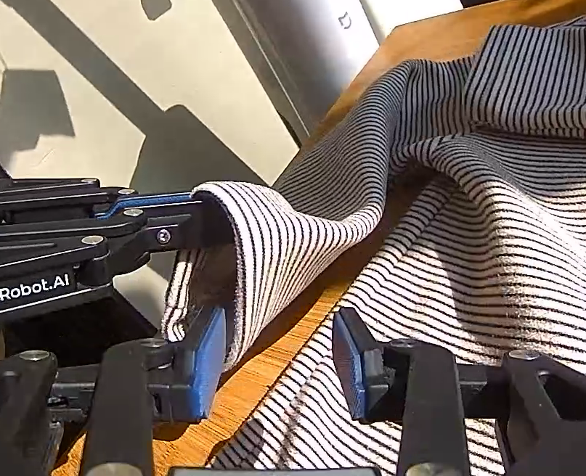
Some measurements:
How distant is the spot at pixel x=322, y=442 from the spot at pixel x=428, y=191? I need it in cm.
Best guess: 13 cm.

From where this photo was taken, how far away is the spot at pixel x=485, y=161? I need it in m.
Maybe 0.23 m.

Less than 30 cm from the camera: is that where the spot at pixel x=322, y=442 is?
Yes.

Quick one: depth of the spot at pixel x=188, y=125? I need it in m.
The spot at pixel x=188, y=125 sits about 0.65 m away.

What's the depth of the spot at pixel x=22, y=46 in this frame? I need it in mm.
I'd estimate 517 mm.

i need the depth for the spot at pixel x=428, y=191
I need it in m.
It's 0.26 m away.

